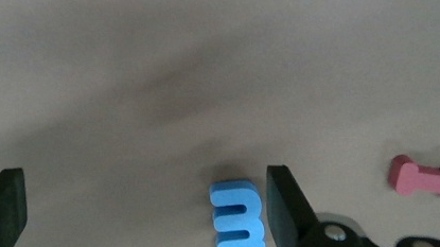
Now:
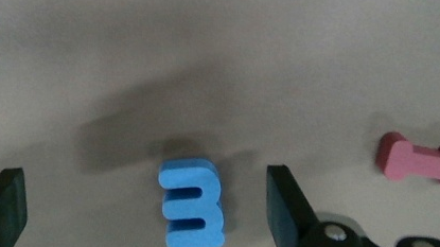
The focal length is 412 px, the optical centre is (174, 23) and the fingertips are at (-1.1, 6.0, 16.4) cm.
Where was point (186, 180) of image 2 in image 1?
[233, 199]
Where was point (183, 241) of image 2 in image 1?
out of view
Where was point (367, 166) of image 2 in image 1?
[381, 184]
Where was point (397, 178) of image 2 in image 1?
[406, 193]
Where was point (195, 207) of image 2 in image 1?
[241, 221]
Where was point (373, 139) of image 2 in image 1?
[385, 161]
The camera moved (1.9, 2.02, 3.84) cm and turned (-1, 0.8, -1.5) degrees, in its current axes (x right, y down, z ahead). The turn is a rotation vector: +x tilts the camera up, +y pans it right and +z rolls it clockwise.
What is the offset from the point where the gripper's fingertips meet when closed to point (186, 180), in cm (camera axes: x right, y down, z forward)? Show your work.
Same point in image 1: (233, 199)
Lens distortion: small
Corrected for the turn = (233, 199) rotated by (1, -0.8, 1.5) degrees = (222, 192)
Parallax in x = 222 - 186 = 36 px
Pixels from centre = 222 - 174 = 48 px
Depth = (focal length * move right - pixels from centre * move ahead) / parallax = (412 * 1.9 - 48 * 3.84) / 36 = (782.8 - 184.32) / 36 = 598.48 / 36 = 16.6 cm
Right of the camera = (x - centre x) * depth / focal length = (186 - 174) * 16.6 / 412 = 0.5 cm
Down from the camera = (y - centre y) * depth / focal length = (180 - 23) * 16.6 / 412 = 6.3 cm
Offset = (right, down, depth) - fingertips = (0.5, 6.3, 16.6) - (-1.1, 6.0, 16.4) = (1.6, 0.3, 0.2) cm
Between the fingers? yes
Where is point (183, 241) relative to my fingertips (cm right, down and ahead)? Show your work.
Same point in image 1: out of view, so can't triangulate
Estimated depth ≈ 16.7 cm
Right of the camera = (x - centre x) * depth / focal length = (183 - 174) * 16.7 / 412 = 0.4 cm
Down from the camera = (y - centre y) * depth / focal length = (241 - 23) * 16.7 / 412 = 8.8 cm
Offset = (right, down, depth) - fingertips = (0.4, 8.8, 16.7) - (-1.1, 6.0, 16.4) = (1.5, 2.8, 0.3) cm
Between the fingers? no
